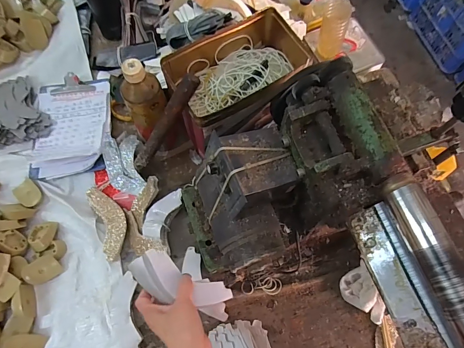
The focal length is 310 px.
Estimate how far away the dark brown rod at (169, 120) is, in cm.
50.0
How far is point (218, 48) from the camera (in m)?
0.51
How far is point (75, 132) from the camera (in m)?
0.58
